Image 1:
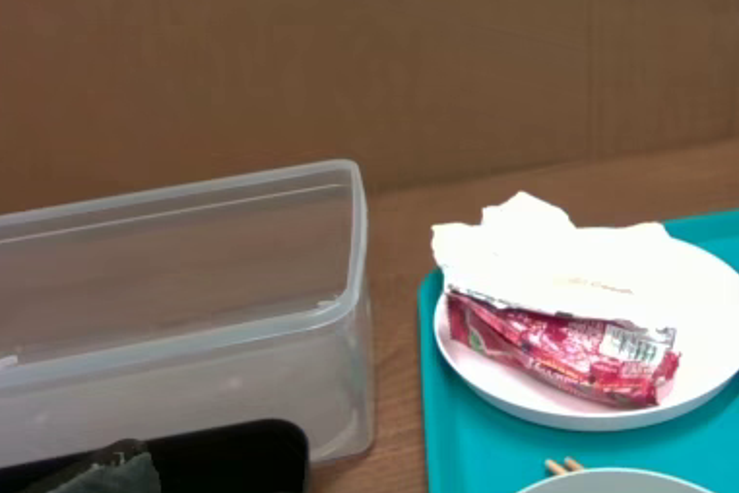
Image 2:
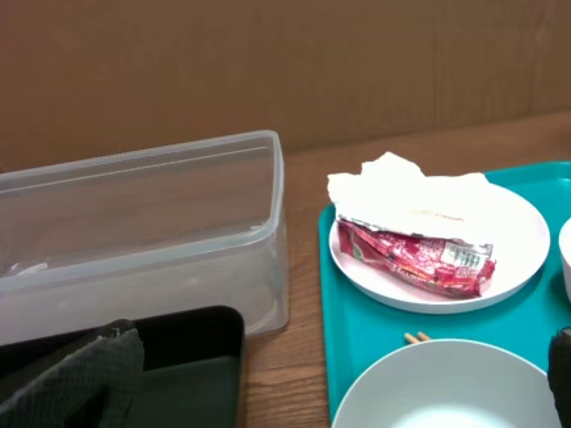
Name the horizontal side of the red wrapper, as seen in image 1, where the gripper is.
Left.
